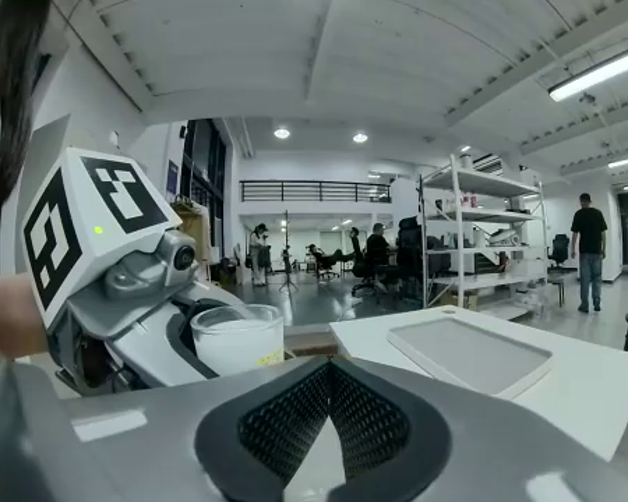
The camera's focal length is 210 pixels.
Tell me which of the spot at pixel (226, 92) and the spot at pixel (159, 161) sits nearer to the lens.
The spot at pixel (226, 92)
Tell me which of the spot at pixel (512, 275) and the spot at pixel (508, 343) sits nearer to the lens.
The spot at pixel (508, 343)
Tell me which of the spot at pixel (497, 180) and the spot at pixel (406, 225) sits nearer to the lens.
The spot at pixel (497, 180)
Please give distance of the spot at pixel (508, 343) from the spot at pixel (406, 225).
Roughly 2.59 m
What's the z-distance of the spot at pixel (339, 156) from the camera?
Roughly 5.86 m
